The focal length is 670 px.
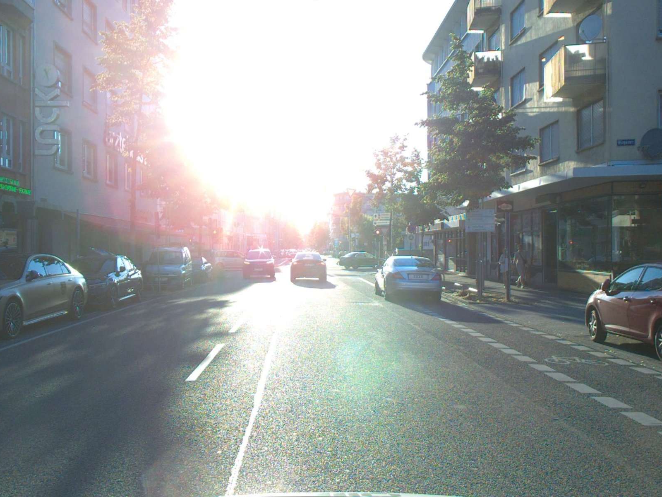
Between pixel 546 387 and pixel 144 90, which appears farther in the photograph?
pixel 144 90

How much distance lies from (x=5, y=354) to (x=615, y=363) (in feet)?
29.8

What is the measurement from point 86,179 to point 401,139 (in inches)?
888

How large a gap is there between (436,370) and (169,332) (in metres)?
5.52

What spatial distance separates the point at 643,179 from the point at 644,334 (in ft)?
41.8

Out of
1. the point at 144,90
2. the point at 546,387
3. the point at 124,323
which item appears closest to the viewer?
the point at 546,387

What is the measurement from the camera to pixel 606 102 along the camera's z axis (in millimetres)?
22684

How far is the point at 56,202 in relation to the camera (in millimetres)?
25961

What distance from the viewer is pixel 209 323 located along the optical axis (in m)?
13.5

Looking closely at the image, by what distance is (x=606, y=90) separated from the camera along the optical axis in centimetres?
2267

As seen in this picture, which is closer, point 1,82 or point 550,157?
point 1,82

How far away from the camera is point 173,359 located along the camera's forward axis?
30.8ft

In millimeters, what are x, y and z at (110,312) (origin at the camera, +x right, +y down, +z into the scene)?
(-5512, 1537, 16586)

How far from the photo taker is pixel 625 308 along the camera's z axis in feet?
37.3

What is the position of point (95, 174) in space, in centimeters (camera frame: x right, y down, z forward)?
(-1104, -328, 3101)

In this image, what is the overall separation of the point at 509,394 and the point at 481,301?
14.6 metres

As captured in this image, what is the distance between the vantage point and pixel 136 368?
8672mm

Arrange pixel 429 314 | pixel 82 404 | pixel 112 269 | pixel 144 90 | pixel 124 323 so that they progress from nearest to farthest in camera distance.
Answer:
1. pixel 82 404
2. pixel 124 323
3. pixel 429 314
4. pixel 112 269
5. pixel 144 90

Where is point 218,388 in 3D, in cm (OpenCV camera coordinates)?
(-123, 145, 726)

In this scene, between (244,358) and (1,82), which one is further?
(1,82)

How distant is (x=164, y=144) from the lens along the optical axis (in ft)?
75.2

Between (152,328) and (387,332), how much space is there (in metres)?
4.61

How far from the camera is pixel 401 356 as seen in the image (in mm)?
9615
